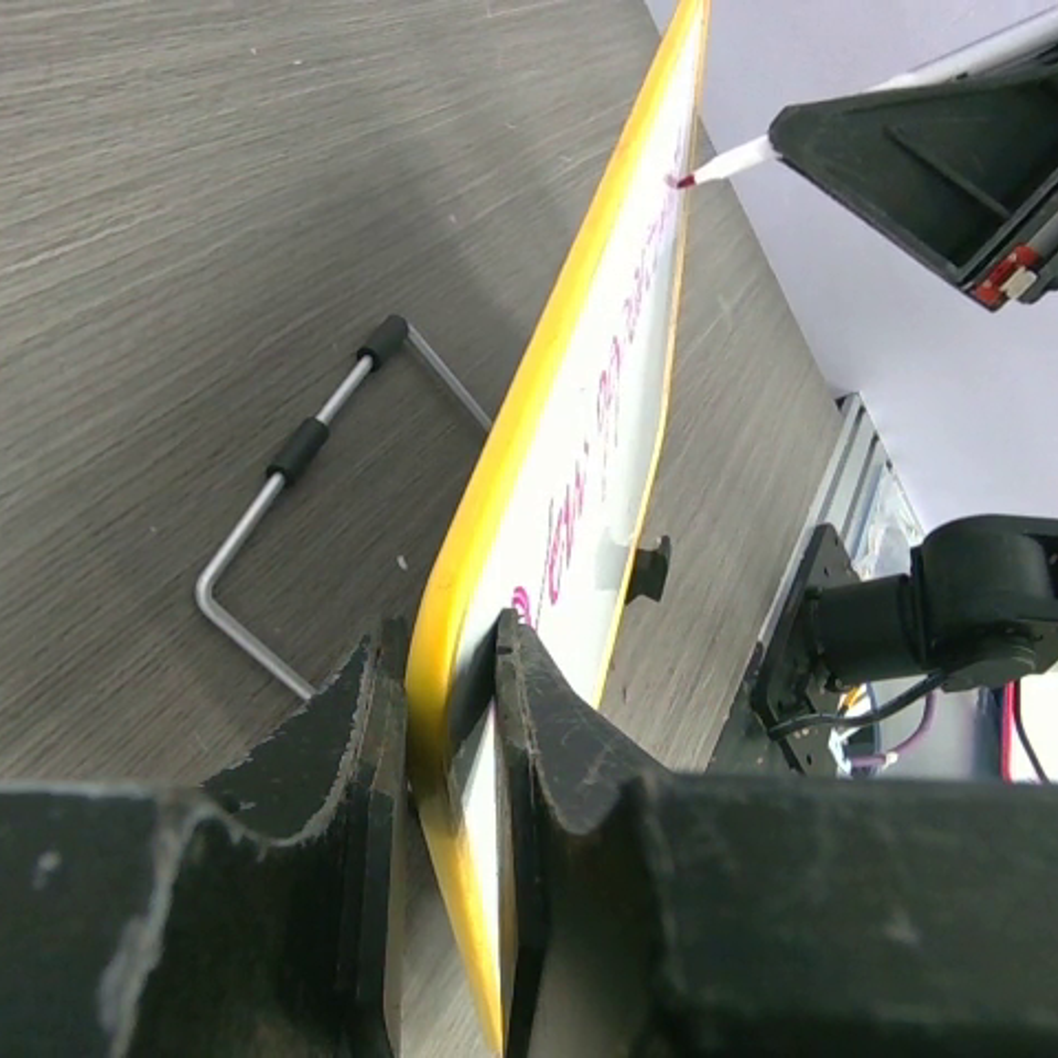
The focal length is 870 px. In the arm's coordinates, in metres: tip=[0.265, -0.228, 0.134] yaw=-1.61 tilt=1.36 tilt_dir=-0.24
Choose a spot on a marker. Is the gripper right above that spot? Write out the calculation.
Marker: pixel (1034, 34)
Where the gripper would land: (137, 731)
Offset right in the picture: about 0.157 m
Offset up in the picture: about 0.203 m
Picture right, in the arm's axes = (cos(yaw), sin(yaw)) = (cos(-1.61), sin(-1.61)) = (-0.039, -0.999)
Picture up, in the arm's axes = (-sin(yaw), cos(yaw)) = (0.999, -0.039)
Move = offset right * picture right + offset up * picture up = 0.157 * (-0.039, -0.999) + 0.203 * (0.999, -0.039) = (0.197, -0.165) m
Goal = tip + move = (0.265, -0.228) + (0.197, -0.165) = (0.462, -0.393) m
Distance to move = sqrt(0.197^2 + (-0.165)^2) = 0.257 m
Lined up (within 0.02 m)? 0.257 >= 0.02, so no
